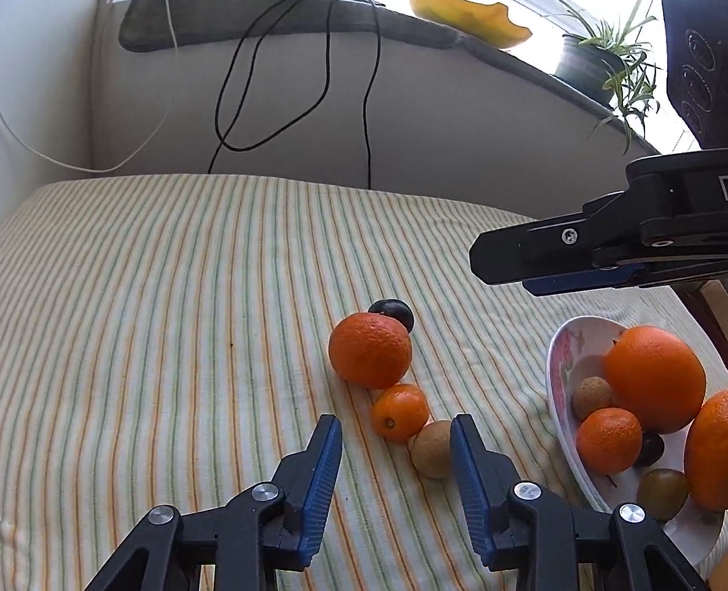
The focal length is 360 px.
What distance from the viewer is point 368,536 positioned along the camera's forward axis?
0.373ft

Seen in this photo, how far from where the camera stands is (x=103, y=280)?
0.180 metres

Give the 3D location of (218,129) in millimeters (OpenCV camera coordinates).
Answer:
(-174, -199, 366)

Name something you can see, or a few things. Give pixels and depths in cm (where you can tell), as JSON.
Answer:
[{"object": "brown kiwi", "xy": [431, 449], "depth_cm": 13.1}, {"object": "small mandarin", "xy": [401, 411], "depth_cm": 14.2}, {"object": "dark plum", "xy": [393, 312]}, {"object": "cloth-covered table", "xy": [142, 325], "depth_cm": 16.5}, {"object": "floral plate", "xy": [561, 353], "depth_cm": 17.9}, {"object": "potted plant", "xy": [601, 57], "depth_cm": 39.8}]

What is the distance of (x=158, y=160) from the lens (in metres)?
0.377

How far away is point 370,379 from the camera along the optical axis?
153 mm

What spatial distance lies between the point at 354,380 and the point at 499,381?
9.3cm

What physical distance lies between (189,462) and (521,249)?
148 mm

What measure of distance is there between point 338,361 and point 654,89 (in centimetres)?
58.6

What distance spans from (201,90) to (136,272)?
285 mm

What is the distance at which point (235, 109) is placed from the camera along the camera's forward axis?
14.29 inches

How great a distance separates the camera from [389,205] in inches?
12.73

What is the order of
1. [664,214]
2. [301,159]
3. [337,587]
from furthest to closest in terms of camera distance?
[301,159] > [337,587] > [664,214]

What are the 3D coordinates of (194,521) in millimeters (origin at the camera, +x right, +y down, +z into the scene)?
(-41, 51, 64)

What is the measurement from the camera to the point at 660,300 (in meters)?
0.353

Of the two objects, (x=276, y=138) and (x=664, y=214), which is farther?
(x=276, y=138)

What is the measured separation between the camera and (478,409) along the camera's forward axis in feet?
0.572

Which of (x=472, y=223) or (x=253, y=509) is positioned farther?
(x=472, y=223)
